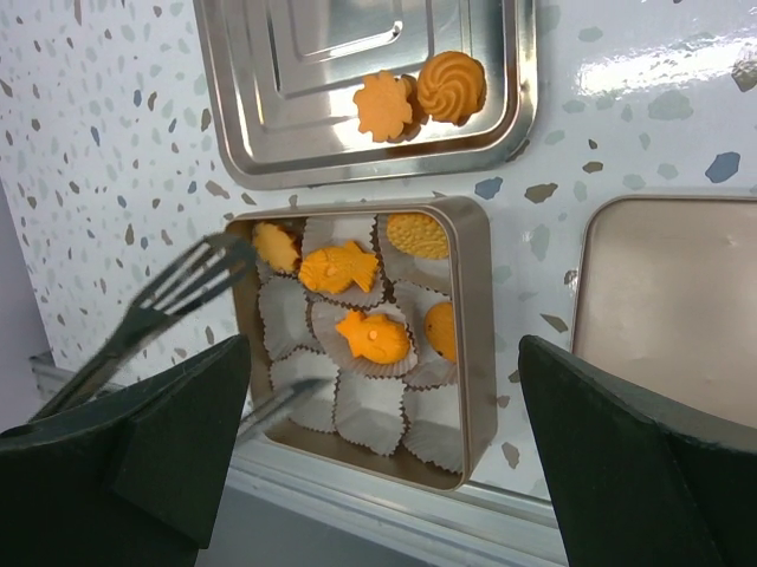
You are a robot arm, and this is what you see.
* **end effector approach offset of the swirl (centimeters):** 18.7
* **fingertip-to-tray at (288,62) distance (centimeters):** 27.8
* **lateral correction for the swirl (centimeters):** 3.8 right
